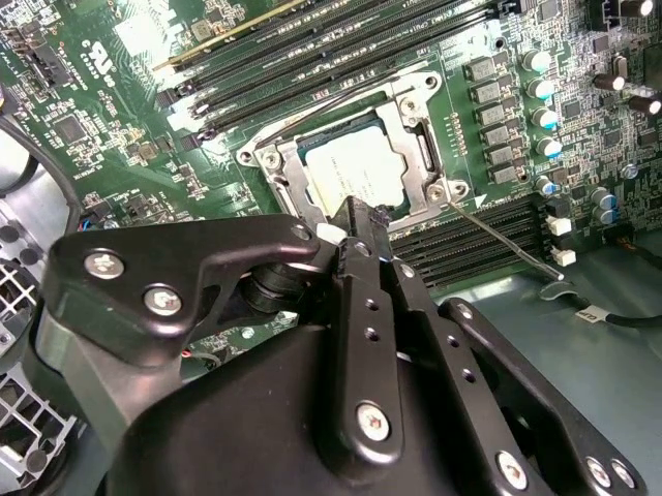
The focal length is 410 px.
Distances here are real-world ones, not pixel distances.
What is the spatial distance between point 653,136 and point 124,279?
0.771 feet

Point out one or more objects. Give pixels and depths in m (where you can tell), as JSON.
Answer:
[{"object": "cpu", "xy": [352, 167], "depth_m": 0.197}, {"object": "thin wire lever", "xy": [507, 241]}, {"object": "green board", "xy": [103, 115], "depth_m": 0.194}]

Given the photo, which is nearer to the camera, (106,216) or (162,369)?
(162,369)

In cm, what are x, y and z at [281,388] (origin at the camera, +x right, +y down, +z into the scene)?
(-0.8, 2.4, 7.0)

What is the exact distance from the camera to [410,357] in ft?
0.31

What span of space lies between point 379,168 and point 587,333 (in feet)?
0.41

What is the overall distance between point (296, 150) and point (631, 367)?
6.84 inches

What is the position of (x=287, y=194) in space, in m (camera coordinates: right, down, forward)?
(-0.021, -0.026, 0.207)

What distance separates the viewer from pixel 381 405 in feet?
0.22

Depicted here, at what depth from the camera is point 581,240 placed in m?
0.22

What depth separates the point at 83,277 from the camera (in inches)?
2.56

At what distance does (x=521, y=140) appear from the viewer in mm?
196

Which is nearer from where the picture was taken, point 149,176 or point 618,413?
point 618,413

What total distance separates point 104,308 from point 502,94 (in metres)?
0.18

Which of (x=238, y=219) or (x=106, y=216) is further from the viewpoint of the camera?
(x=106, y=216)

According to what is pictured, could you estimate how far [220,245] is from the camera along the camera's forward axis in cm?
9.0

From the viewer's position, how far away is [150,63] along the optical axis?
0.18 m

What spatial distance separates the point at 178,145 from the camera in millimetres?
201
